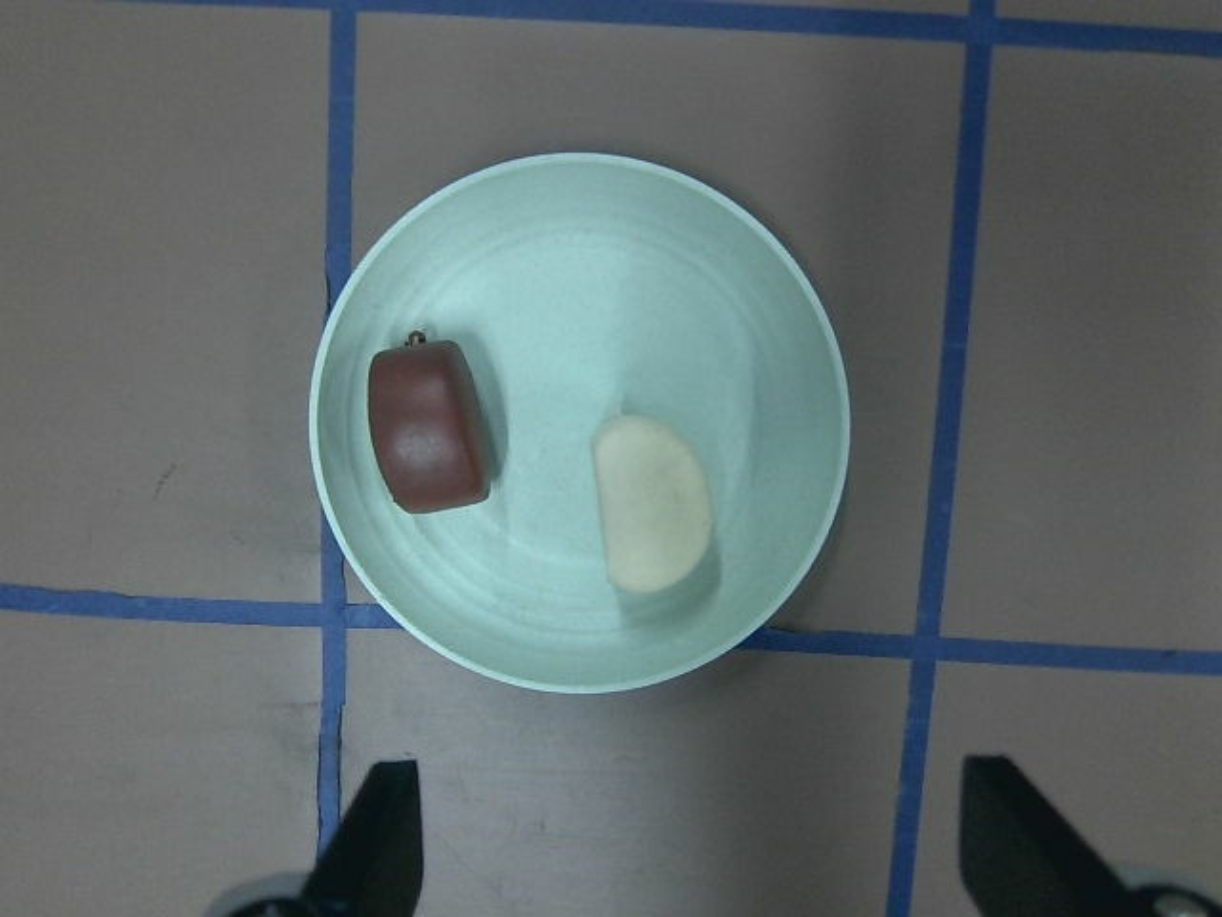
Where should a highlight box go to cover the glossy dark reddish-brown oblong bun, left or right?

left

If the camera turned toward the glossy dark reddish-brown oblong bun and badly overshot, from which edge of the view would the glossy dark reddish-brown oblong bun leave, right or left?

right

